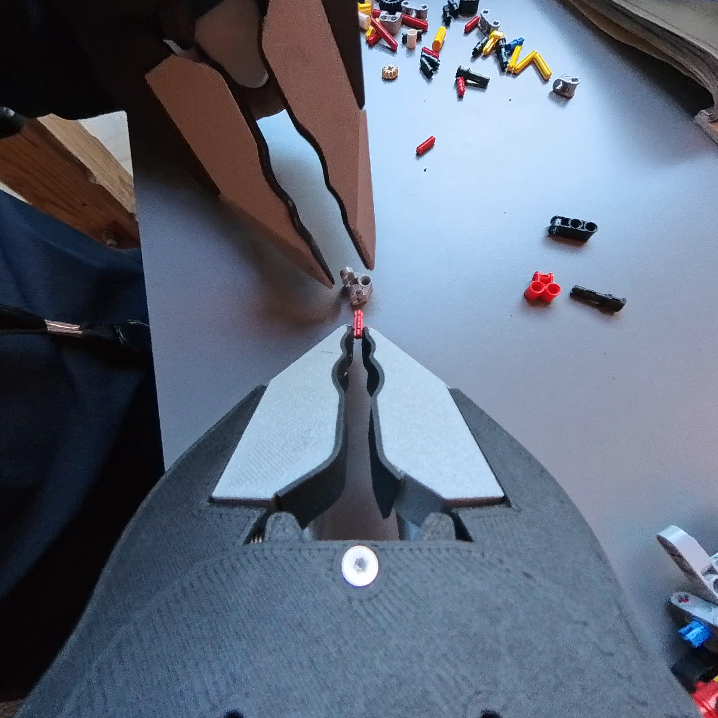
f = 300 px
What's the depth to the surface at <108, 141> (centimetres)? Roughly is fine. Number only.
123

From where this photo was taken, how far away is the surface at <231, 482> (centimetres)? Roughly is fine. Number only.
7

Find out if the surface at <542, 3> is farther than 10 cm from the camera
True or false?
true

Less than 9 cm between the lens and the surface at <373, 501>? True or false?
false

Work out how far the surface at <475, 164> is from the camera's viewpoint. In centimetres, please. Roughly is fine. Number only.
20

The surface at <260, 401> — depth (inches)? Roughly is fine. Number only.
4

